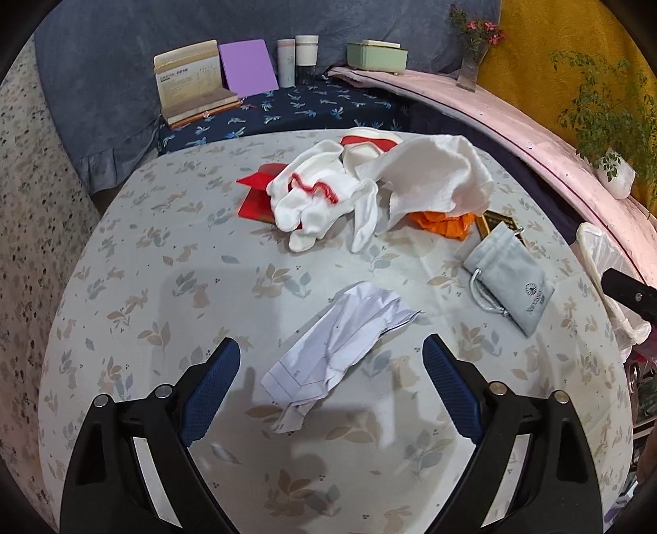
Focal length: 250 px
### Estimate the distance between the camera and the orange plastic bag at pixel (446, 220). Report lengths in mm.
224

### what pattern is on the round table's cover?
It has a scattered leaf print in grey and beige on a pale background.

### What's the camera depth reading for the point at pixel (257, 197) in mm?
247

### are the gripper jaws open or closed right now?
The jaws are open, with a wide gap between them.

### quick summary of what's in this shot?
A two-jaw gripper faces a round cloth-covered table holding a crumpled white cloth, a pile of white, red and orange fabric items and a grey pouch, with books, containers and plants behind.

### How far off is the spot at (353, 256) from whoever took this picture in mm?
211

